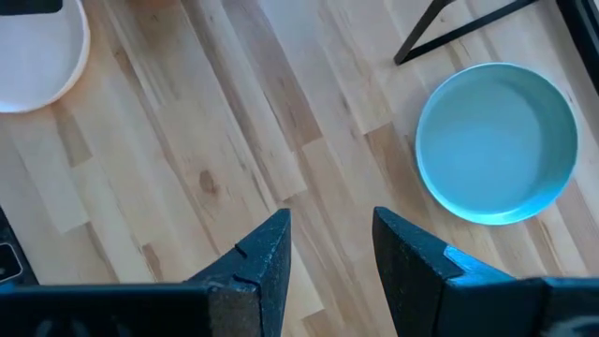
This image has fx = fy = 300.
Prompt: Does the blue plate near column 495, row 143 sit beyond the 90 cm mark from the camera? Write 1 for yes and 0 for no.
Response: 0

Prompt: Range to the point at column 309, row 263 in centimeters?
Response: I'd say 37.5 cm.

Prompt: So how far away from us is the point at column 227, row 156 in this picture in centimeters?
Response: Estimated at 37.3 cm.

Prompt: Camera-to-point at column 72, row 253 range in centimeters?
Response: Around 37.8 cm.

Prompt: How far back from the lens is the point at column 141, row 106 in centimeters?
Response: Its depth is about 37.3 cm.

